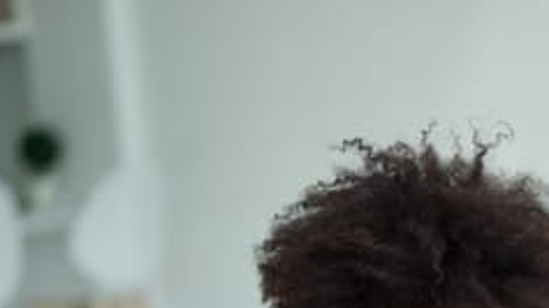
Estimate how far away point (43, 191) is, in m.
6.39
